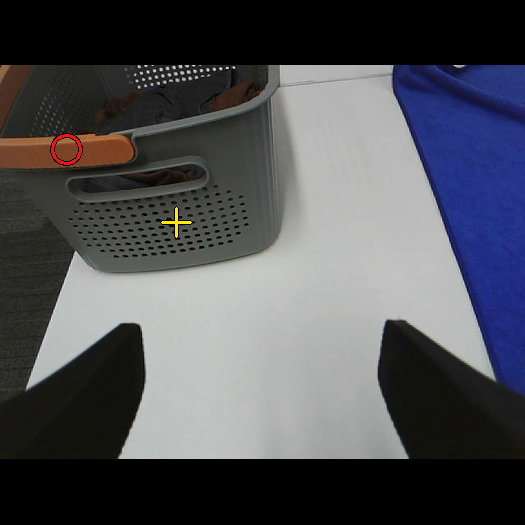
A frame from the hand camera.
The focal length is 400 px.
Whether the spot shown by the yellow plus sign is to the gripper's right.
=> Nope.
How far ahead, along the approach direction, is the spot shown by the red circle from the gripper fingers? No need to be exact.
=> 0.22 m.
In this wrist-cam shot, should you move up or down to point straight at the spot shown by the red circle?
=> Up.
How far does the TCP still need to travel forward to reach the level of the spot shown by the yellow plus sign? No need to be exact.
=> 0.28 m.
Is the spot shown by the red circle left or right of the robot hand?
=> Left.
